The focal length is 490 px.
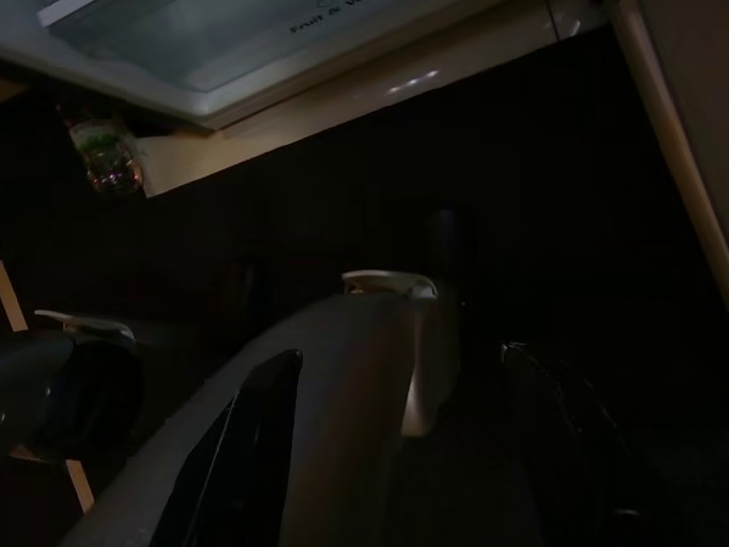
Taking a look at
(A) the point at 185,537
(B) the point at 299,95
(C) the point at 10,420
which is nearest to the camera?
(A) the point at 185,537

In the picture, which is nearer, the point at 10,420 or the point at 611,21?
the point at 10,420

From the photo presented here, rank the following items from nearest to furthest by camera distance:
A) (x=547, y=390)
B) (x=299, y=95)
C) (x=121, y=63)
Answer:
(x=547, y=390) < (x=121, y=63) < (x=299, y=95)

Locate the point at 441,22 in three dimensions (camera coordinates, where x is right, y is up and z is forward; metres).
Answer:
(0.085, 0.280, 0.549)

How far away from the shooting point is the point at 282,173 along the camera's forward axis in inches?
25.79

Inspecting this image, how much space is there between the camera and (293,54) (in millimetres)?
554

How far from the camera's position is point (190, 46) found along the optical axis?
1.568 ft

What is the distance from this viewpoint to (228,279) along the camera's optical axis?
0.69 metres

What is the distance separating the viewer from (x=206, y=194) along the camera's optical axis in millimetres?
685

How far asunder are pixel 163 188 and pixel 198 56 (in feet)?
0.82

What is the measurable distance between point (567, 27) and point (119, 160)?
59.1cm

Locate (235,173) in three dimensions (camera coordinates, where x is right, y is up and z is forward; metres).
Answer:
(-0.176, 0.136, 0.671)

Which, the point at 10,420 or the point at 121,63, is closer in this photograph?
the point at 10,420

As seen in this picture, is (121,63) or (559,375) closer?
(559,375)

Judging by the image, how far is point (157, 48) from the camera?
455mm

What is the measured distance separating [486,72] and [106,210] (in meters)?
0.56

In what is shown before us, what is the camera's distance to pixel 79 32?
1.241 ft

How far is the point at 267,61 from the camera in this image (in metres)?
0.56

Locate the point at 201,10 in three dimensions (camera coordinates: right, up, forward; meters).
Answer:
(-0.140, 0.226, 0.422)

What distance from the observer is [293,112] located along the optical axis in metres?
0.64

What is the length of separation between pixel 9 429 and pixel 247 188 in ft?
1.39

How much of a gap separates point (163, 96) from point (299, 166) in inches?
7.37

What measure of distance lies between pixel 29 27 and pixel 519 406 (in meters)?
0.42
